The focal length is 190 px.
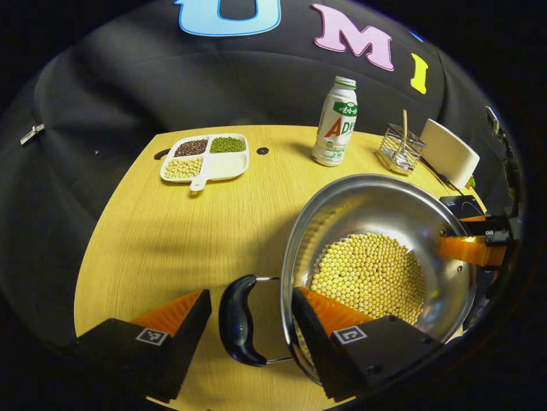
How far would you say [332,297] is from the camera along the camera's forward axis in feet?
0.557

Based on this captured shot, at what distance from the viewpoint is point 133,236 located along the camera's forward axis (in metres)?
0.196

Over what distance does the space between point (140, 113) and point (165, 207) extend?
39.2 cm

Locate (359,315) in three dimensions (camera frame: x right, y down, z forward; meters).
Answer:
(0.059, 0.078, 0.088)

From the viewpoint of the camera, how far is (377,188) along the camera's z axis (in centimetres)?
20.1

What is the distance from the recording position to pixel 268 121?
1.748 ft

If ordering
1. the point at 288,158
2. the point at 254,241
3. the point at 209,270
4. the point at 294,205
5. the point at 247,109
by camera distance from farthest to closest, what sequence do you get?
the point at 247,109
the point at 288,158
the point at 294,205
the point at 254,241
the point at 209,270

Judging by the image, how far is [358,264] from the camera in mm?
203

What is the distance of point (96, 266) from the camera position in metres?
0.147

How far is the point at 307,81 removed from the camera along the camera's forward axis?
44.0 cm

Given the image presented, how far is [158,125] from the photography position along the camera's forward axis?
1.357 feet

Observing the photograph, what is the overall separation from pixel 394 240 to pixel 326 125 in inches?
9.72

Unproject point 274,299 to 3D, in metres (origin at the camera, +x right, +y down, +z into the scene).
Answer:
(0.004, 0.113, 0.170)

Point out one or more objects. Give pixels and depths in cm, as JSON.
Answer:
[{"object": "worktop", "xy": [179, 228], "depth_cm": 21.9}]

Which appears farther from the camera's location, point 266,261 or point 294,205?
point 294,205

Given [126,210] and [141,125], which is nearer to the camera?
[126,210]

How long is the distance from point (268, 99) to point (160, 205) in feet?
1.519

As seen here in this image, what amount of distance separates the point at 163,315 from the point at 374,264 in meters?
0.239
